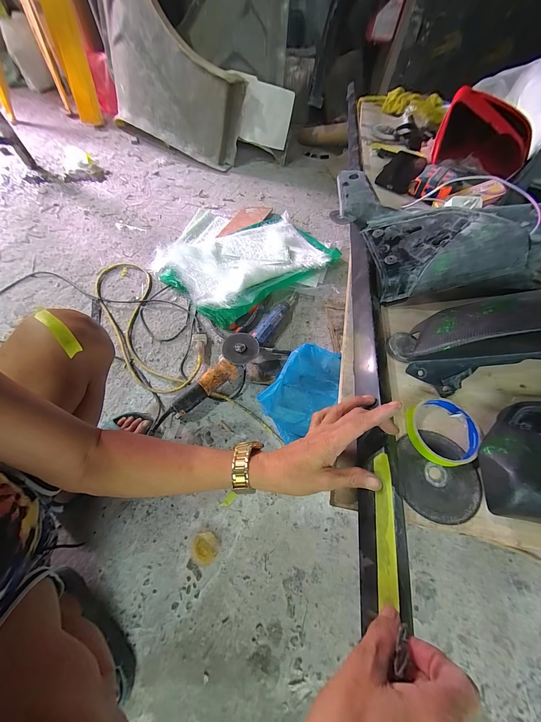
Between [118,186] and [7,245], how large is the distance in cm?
52.3

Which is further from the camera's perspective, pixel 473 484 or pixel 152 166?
pixel 152 166

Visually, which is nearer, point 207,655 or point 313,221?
point 207,655

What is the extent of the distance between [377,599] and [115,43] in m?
1.970

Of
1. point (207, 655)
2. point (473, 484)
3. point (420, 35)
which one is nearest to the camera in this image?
point (473, 484)

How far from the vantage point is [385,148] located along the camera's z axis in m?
0.689

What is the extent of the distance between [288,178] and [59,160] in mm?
1116

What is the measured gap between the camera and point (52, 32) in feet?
4.266

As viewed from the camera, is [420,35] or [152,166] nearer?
[420,35]

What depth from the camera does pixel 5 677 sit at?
0.250m

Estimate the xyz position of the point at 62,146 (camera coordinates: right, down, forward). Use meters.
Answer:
(-1.040, -1.070, 1.317)

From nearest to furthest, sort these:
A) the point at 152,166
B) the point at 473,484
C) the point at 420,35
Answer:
1. the point at 473,484
2. the point at 420,35
3. the point at 152,166

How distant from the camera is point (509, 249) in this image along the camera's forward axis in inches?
14.68

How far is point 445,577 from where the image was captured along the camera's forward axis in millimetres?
584

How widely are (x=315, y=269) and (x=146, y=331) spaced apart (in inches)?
24.74

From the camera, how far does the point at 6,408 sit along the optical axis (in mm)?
240

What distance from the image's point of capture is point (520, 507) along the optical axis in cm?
27.6

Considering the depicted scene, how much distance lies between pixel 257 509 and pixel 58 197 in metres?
1.458

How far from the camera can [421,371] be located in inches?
13.80

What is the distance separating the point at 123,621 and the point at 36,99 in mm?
2463

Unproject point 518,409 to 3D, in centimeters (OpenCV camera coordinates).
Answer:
(31.8, 6.2, 33.9)

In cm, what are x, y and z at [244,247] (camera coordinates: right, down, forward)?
(-9.8, -43.0, 99.8)

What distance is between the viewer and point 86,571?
1.794ft
